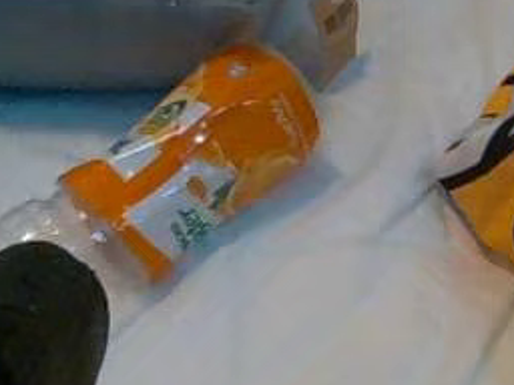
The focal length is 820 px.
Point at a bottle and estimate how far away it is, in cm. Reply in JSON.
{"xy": [237, 125], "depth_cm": 31.2}
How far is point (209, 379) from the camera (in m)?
0.280
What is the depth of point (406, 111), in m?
0.381
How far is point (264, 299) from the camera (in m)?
0.304
